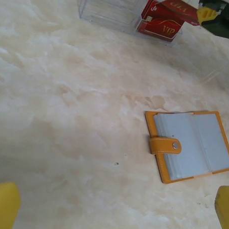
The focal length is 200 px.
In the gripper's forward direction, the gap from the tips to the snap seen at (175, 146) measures one hundred fifty-three millimetres.
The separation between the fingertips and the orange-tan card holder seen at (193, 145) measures two hundred thirty-two millimetres.
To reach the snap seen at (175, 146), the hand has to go right.
